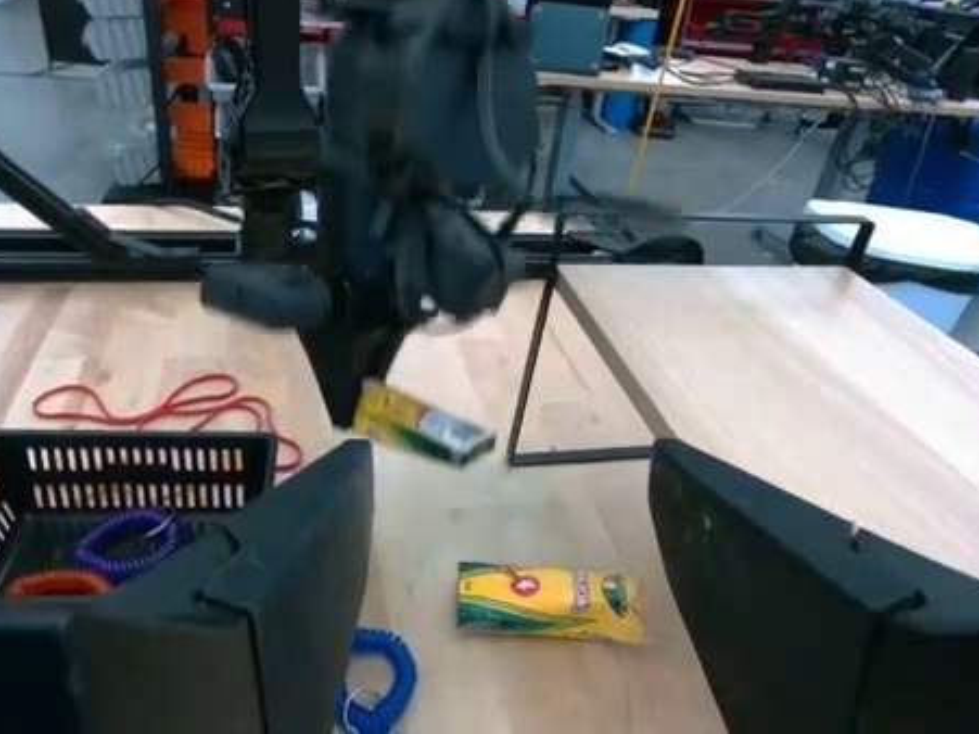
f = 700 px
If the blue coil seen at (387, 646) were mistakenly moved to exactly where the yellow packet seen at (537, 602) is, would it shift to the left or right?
Right.
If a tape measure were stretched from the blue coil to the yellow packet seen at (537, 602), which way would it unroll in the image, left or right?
Right.
